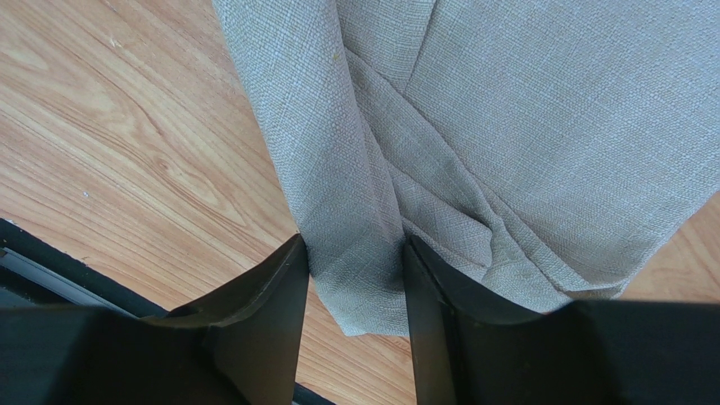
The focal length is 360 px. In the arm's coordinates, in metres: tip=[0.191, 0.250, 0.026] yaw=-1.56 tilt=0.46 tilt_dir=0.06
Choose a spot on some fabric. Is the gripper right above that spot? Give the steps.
Fabric: at (491, 125)
Spot straight below the gripper: (354, 242)
Error right in the picture ~ 0.052 m
Error up in the picture ~ 0.046 m
Picture right, in the arm's axes = (cos(yaw), sin(yaw)) = (cos(-1.56), sin(-1.56)) = (0.011, -1.000)
Picture up, in the arm's axes = (-sin(yaw), cos(yaw)) = (1.000, 0.011)
Move = error right * picture right + error up * picture up = 0.052 * (0.011, -1.000) + 0.046 * (1.000, 0.011) = (0.047, -0.051) m
New position = tip + move = (0.191, 0.250) + (0.047, -0.051) = (0.238, 0.199) m
Length of the move = sqrt(0.047**2 + (-0.051)**2) = 0.069 m
Lined up (within 0.02 m)? 0.069 >= 0.02, so no
